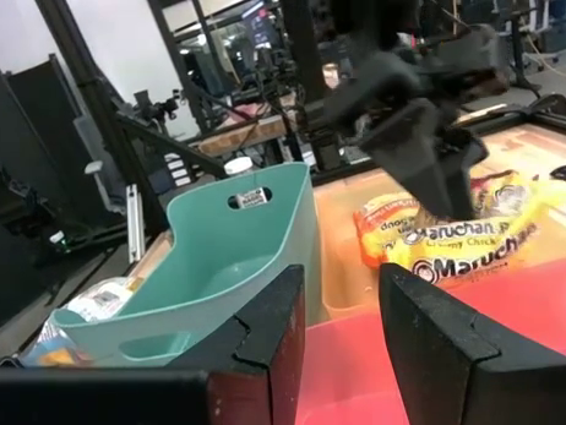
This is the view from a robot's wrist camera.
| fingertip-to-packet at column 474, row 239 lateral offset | right: 100 millimeters |
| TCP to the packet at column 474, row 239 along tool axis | 154 millimeters |
